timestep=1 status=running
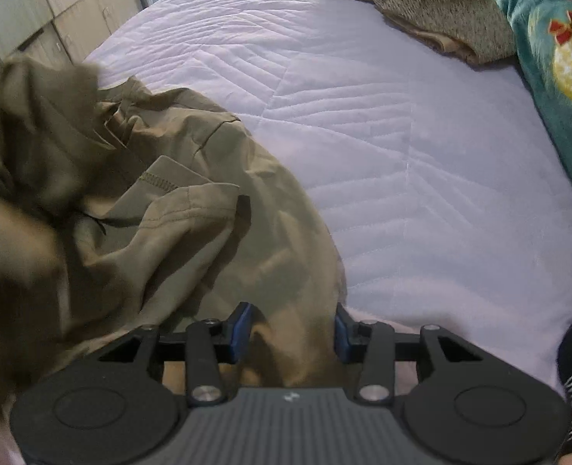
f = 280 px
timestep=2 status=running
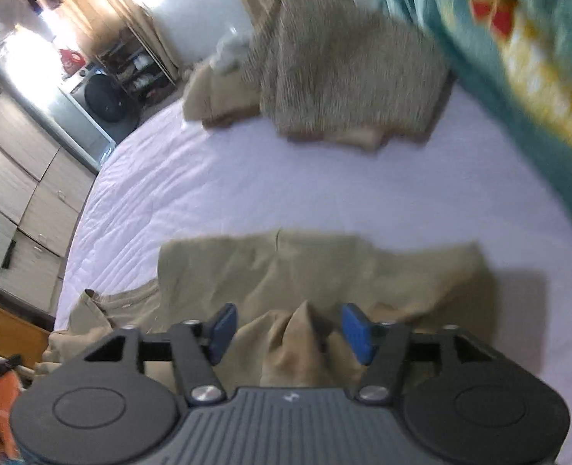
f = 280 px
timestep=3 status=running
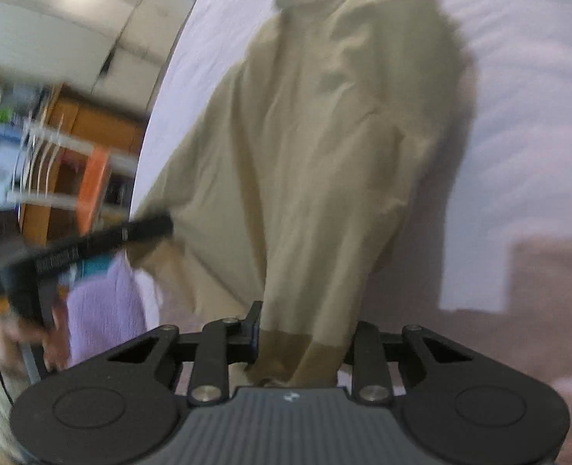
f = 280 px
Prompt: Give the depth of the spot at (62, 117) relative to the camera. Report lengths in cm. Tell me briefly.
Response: Around 106.8 centimetres.

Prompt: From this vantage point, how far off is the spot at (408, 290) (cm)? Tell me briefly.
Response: About 15.5 centimetres from the camera.

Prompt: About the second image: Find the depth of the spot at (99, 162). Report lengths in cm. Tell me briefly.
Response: Somewhere near 179.2 centimetres.

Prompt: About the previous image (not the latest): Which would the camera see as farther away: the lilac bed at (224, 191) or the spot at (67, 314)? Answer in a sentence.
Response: The spot at (67, 314) is more distant.

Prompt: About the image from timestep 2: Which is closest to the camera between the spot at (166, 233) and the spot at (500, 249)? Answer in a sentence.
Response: The spot at (500, 249) sits closer.

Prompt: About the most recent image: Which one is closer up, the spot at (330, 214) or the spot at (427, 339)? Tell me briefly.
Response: Going with the spot at (427, 339).

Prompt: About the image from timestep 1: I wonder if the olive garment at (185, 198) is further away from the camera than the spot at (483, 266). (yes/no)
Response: no

